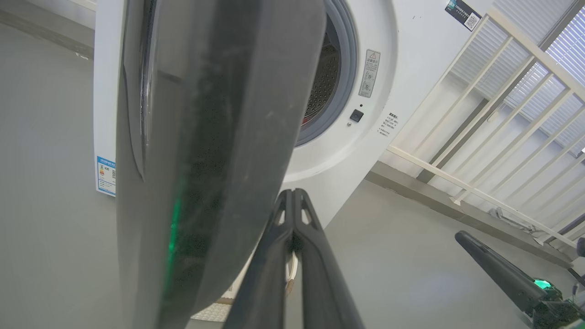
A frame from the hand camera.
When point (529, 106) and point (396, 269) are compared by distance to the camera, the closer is point (396, 269).
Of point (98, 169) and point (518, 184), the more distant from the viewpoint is point (518, 184).
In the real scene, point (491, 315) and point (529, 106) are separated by 1.138 m, point to point.
